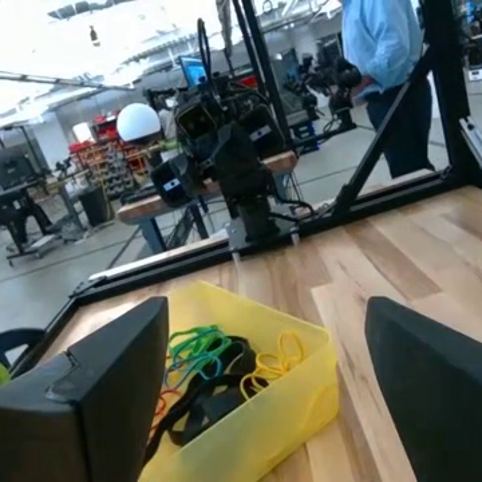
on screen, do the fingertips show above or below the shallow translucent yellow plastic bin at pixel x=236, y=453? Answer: Above
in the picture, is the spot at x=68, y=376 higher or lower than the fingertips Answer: Lower
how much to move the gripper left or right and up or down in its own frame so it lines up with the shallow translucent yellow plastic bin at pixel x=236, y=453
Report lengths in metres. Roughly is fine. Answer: Left: 0.01 metres, then down: 0.18 metres
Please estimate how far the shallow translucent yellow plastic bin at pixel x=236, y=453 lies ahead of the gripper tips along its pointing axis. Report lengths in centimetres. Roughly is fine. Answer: 13 centimetres
